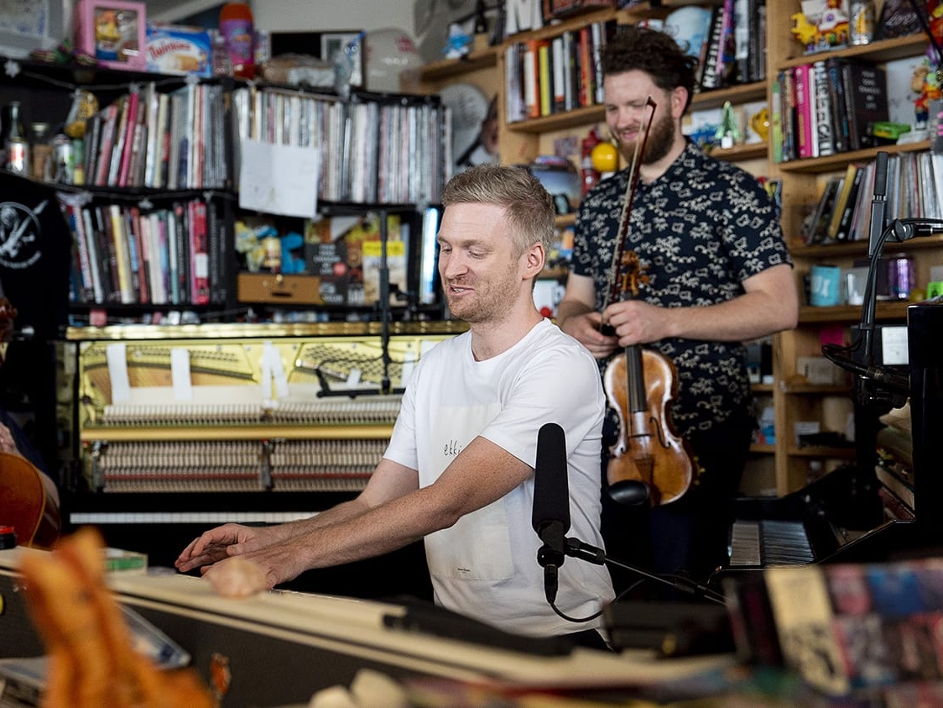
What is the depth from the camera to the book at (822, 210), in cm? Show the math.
Opposite edges: (831, 179), (811, 244)
Physical span across the view ≈ 26.1 cm
Span in the image = √((831 - 811)² + (244 - 179)²) = 68 px
Focal length ≈ 1200 px
Distance from the camera = focal length · physical span / span in the image = 1200 · 26.1 / 68 = 460.6 cm
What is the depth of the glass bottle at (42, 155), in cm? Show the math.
Opposite edges: (40, 121), (42, 181)
Physical span across the view ≈ 24.8 cm
Span in the image = √((42 - 40)² + (181 - 121)²) = 60 px
Distance from the camera = focal length · physical span / span in the image = 1200 · 24.8 / 60 = 496.0 cm
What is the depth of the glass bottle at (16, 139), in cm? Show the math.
Opposite edges: (18, 102), (17, 175)
Physical span across the view ≈ 29.9 cm
Span in the image = √((18 - 17)² + (175 - 102)²) = 73 px
Distance from the camera = focal length · physical span / span in the image = 1200 · 29.9 / 73 = 491.5 cm
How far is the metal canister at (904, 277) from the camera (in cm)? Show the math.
Opposite edges: (901, 254), (903, 299)
Physical span across the view ≈ 16.4 cm
Span in the image = √((903 - 901)² + (299 - 254)²) = 45 px
Distance from the camera = focal length · physical span / span in the image = 1200 · 16.4 / 45 = 437.3 cm
